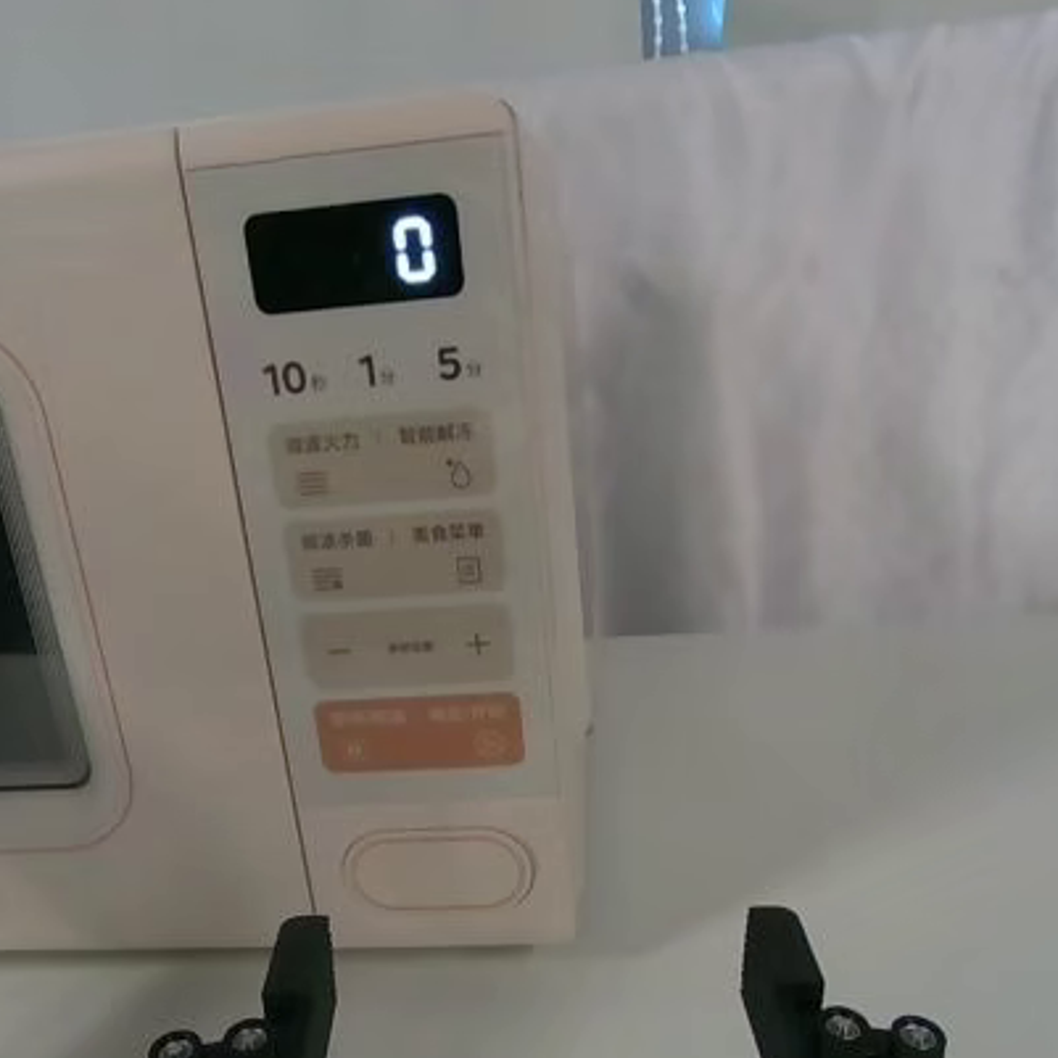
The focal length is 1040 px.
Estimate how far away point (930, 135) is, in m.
0.558
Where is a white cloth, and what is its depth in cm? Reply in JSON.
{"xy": [914, 331], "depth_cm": 59.1}
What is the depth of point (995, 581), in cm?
63.1
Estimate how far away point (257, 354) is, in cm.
26.4
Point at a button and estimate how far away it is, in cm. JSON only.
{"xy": [436, 874], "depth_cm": 31.3}
